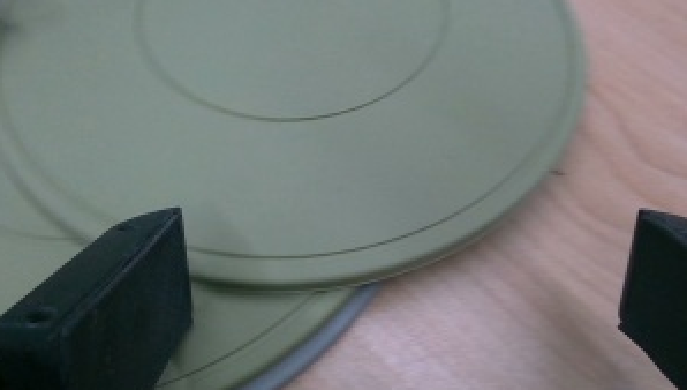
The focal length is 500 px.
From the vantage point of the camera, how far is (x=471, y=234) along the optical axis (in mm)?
114

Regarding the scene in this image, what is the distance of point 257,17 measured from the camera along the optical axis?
14.3 cm

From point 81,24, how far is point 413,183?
10.0 centimetres

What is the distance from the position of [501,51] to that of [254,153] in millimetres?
74

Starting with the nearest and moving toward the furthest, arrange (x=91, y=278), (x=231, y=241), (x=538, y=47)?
(x=91, y=278) → (x=231, y=241) → (x=538, y=47)

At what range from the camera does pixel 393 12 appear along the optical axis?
0.474 ft

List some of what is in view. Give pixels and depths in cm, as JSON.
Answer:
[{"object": "top plate", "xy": [291, 70], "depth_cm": 13.4}]

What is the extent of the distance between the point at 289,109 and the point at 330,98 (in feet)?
0.04

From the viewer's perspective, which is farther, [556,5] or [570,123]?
[556,5]

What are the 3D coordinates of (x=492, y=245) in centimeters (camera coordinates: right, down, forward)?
(3.6, 1.2, 11.9)

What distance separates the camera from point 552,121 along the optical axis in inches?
5.02

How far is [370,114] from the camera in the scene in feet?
0.42

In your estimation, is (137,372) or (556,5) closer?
(137,372)

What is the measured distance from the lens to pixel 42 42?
13.6 cm

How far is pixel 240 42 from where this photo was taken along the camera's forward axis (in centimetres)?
13.8

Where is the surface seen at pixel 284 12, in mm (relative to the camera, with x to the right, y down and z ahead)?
(-17, -52, 144)

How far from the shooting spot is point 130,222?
0.266ft
